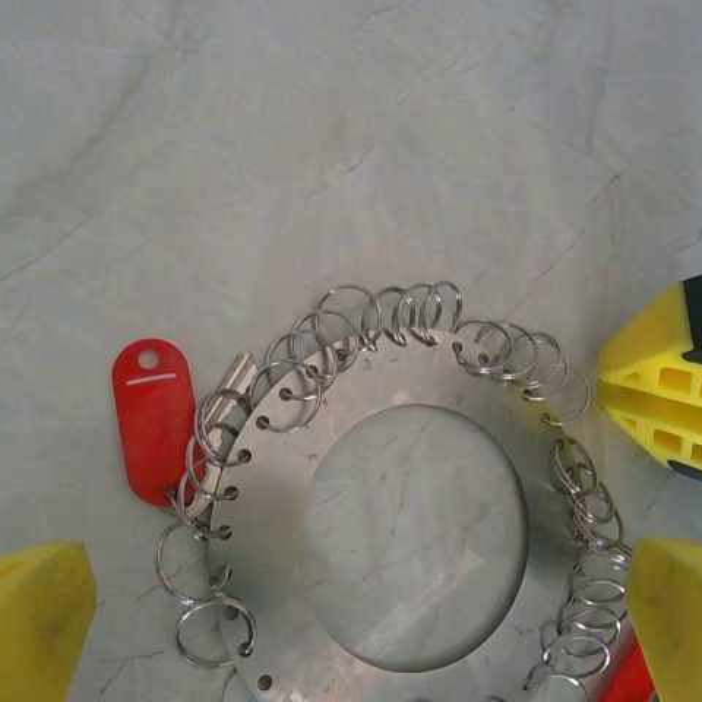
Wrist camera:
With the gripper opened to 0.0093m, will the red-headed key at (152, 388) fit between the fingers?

no

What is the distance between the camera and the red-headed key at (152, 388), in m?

0.169m

